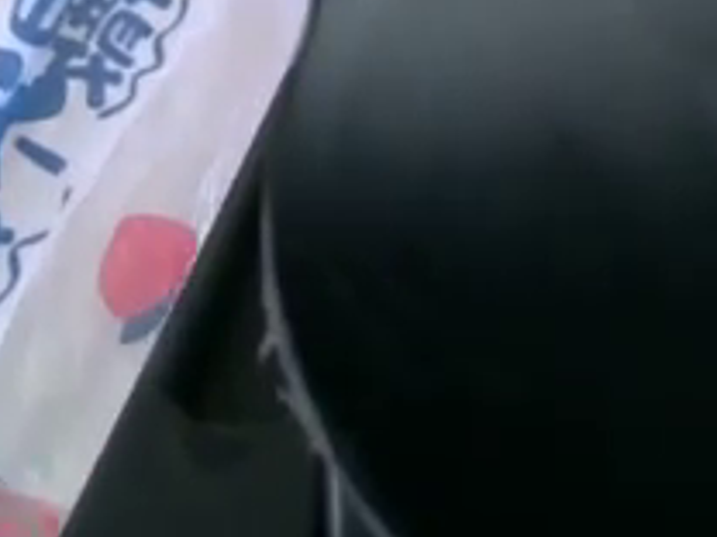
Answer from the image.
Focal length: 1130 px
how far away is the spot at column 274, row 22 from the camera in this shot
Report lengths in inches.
9.6 in.
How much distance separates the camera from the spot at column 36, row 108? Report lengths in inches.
8.9 in.
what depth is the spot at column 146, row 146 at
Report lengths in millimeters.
239 mm.
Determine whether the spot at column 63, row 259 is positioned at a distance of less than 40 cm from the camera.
Yes.
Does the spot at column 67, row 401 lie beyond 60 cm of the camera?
No.
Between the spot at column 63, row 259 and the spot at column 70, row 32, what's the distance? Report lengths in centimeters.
4.7 cm.
